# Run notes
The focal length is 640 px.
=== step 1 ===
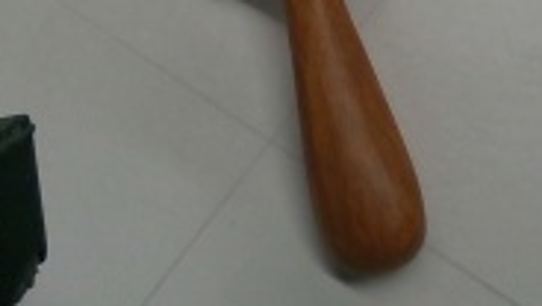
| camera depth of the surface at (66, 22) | 227 mm |
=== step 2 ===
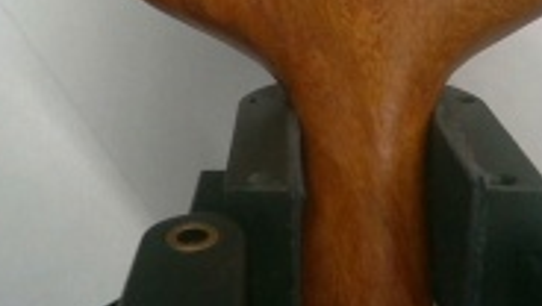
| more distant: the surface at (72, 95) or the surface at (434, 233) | the surface at (72, 95) |
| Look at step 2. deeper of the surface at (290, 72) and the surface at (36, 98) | the surface at (36, 98) |
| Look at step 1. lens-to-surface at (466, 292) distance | 180 mm |
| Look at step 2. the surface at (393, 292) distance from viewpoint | 81 mm |
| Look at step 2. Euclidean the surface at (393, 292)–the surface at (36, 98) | 149 mm |
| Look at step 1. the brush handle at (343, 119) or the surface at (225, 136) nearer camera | the brush handle at (343, 119) |
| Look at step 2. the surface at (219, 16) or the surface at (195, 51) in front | the surface at (219, 16) |
